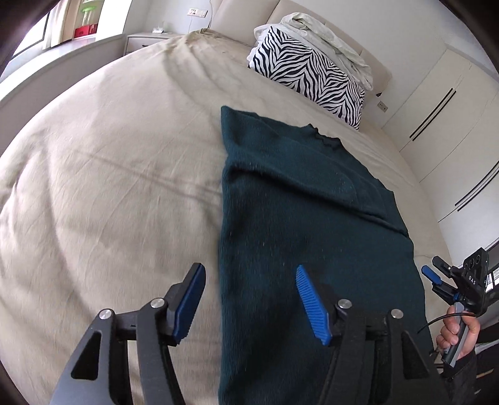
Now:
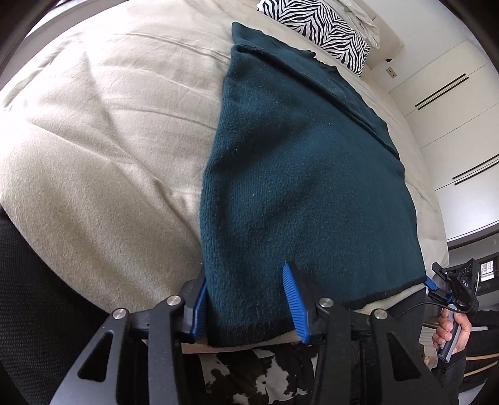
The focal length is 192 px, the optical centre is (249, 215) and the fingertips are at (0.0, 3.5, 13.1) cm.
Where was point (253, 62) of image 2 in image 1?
[251, 197]
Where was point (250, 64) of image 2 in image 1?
[248, 204]
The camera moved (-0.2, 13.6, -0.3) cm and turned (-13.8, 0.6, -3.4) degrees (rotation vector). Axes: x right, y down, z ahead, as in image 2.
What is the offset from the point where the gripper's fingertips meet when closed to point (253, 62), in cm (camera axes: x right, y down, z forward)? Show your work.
Match in image 1: (251, 197)
Lens distortion: too large to triangulate
Estimated depth ≈ 19.6 cm
Right of the camera ≈ 0.5 cm
Down from the camera ≈ -20.5 cm
From the fingertips = (right, down, depth) − fingertips = (0.5, -20.5, 19.6) − (0.0, 3.5, 13.1) = (0.5, -24.0, 6.5) cm
Between the fingers? no
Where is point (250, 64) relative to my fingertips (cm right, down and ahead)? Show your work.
Match in image 1: (248, 204)
Lens distortion: too large to triangulate
Estimated depth ≈ 19.2 cm
Right of the camera ≈ 0.2 cm
Down from the camera ≈ -19.7 cm
From the fingertips = (right, down, depth) − fingertips = (0.2, -19.7, 19.2) − (0.0, 3.5, 13.1) = (0.2, -23.2, 6.1) cm
Between the fingers? no
